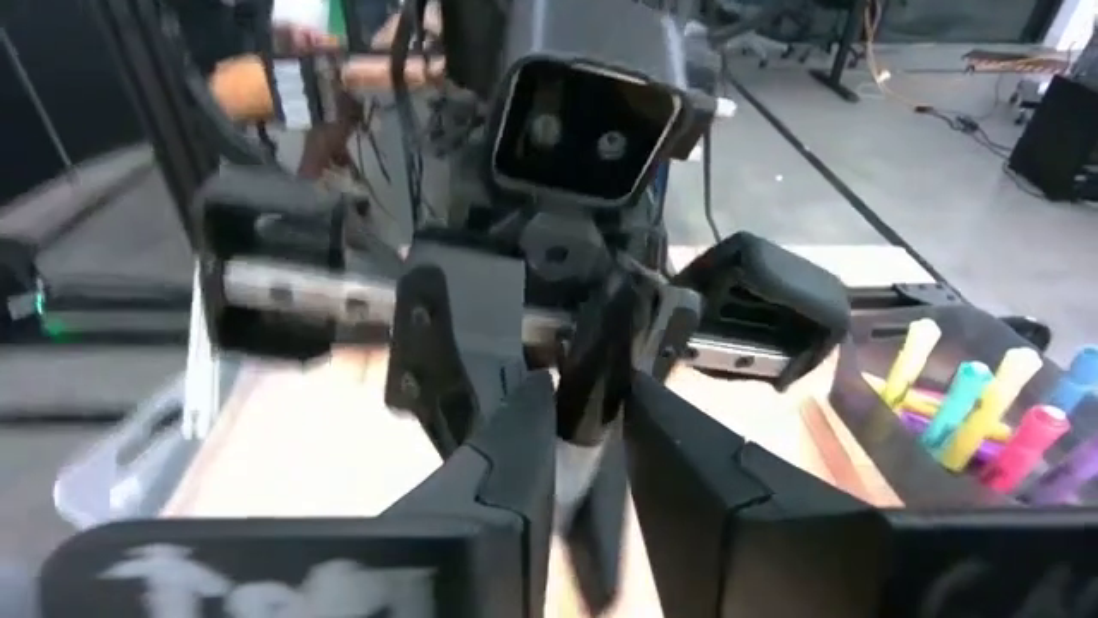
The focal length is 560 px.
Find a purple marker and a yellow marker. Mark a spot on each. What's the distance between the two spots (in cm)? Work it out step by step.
Purple marker: at (1069, 474), depth ≈ 36.6 cm
Yellow marker: at (1019, 366), depth ≈ 37.7 cm
Difference in the image plane ≈ 7.4 cm
Depth difference = 37.7 − 36.6 = 1.1 cm
Distance = √(difference in the image plane² + depth difference²) = √(7.4² + 1.1²) = 7.5 cm
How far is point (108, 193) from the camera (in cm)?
266.8
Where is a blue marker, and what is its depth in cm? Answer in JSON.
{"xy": [973, 376], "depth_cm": 36.7}
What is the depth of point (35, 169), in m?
2.553
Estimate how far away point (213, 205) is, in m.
0.135
